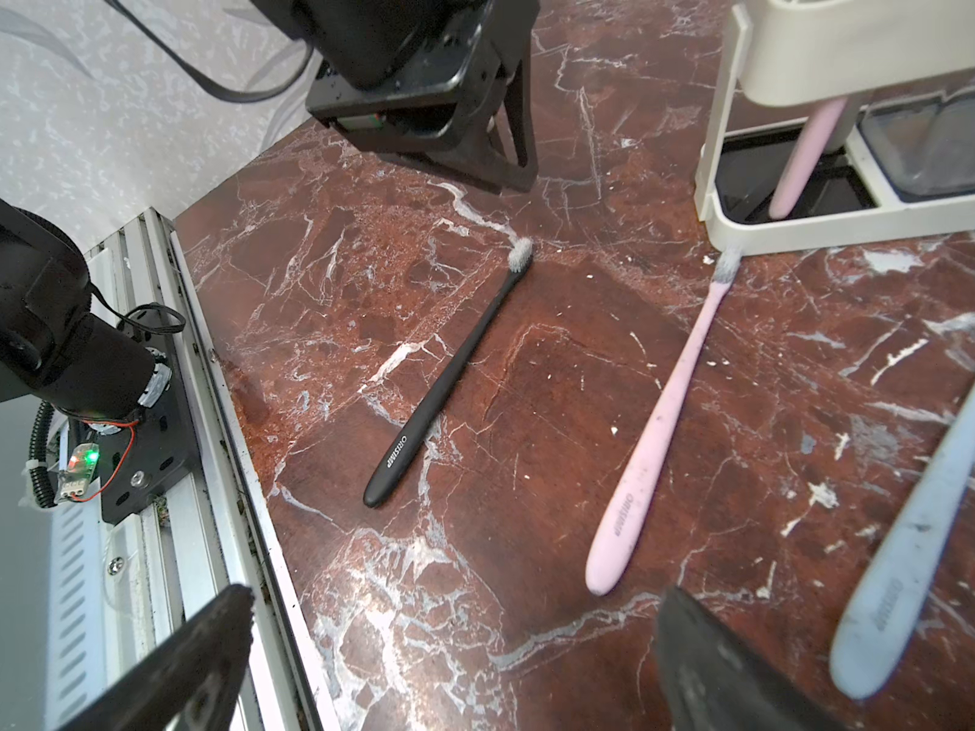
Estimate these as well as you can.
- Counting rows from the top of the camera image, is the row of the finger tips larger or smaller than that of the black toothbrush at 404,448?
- Larger
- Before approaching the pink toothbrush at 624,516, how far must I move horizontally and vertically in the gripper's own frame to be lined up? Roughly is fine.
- Right by 8 centimeters, then down by 5 centimeters
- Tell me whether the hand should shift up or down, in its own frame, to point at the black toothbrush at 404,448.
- Down
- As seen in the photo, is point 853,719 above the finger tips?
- No
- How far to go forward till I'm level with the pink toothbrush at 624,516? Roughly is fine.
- 7 centimeters
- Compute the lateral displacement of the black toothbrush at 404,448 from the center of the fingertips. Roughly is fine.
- Left by 3 centimeters
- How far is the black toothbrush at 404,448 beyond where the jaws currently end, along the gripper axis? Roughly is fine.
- 13 centimeters
